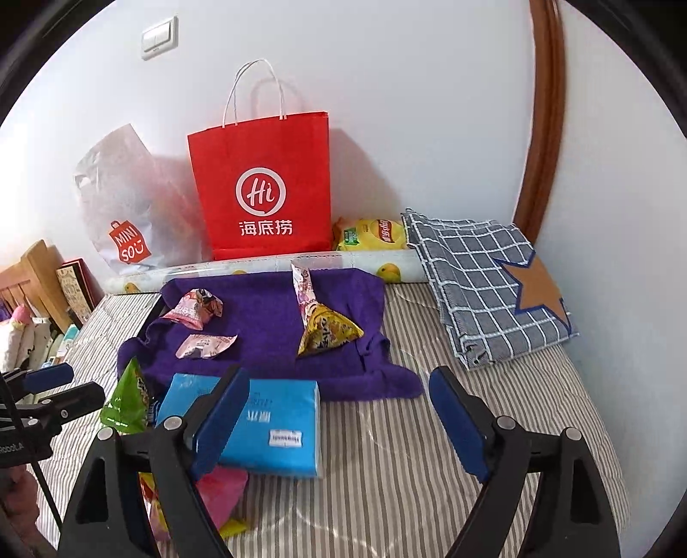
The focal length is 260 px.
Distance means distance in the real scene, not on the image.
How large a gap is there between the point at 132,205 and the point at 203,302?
0.230m

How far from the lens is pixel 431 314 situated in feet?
1.291

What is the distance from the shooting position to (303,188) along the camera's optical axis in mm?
382

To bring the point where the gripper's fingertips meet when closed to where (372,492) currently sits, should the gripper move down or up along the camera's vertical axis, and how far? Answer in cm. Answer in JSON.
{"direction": "down", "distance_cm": 14.5}

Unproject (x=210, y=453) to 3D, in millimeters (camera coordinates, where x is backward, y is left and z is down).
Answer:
(-68, 42, 51)

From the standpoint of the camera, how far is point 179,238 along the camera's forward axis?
420 millimetres

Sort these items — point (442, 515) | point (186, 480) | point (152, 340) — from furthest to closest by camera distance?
point (152, 340) > point (442, 515) > point (186, 480)

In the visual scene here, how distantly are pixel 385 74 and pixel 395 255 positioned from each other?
0.344 m

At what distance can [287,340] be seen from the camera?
1.126ft

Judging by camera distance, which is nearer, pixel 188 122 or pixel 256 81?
pixel 256 81

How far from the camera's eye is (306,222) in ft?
1.379

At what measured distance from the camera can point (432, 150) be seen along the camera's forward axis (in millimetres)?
445

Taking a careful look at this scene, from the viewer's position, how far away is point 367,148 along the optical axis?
0.446m

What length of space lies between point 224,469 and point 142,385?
5.66 inches

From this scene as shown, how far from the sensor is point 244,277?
41.2 centimetres

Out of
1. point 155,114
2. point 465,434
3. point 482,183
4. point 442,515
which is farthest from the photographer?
point 482,183

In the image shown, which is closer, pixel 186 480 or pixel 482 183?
pixel 186 480

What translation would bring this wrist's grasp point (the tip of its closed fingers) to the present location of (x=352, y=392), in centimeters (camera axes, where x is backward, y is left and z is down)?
(-13.7, -1.2, 6.2)

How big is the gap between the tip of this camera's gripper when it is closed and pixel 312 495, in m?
0.161

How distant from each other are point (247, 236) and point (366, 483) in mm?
414

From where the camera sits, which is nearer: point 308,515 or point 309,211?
point 308,515

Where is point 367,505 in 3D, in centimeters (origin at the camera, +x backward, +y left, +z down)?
(-18.6, -2.6, 18.9)

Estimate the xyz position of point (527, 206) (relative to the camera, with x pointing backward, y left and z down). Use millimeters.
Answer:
(-477, -441, -216)

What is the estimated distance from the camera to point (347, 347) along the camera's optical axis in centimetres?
32.7

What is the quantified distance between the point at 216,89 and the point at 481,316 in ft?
1.959

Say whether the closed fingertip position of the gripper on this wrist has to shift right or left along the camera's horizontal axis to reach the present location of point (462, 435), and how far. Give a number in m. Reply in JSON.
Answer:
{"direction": "right", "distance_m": 0.041}

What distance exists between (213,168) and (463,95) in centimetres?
48.4
